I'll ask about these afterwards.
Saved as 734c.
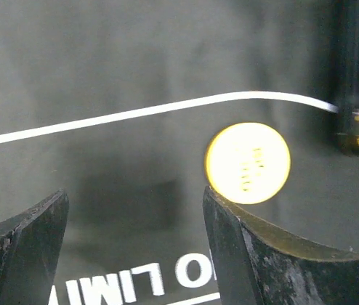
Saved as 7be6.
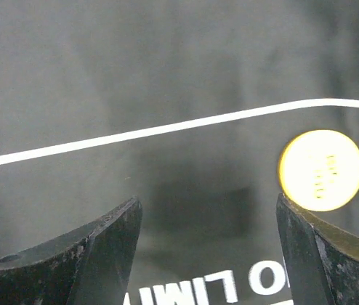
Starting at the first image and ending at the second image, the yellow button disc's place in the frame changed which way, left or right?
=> right
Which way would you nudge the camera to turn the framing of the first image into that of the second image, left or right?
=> left
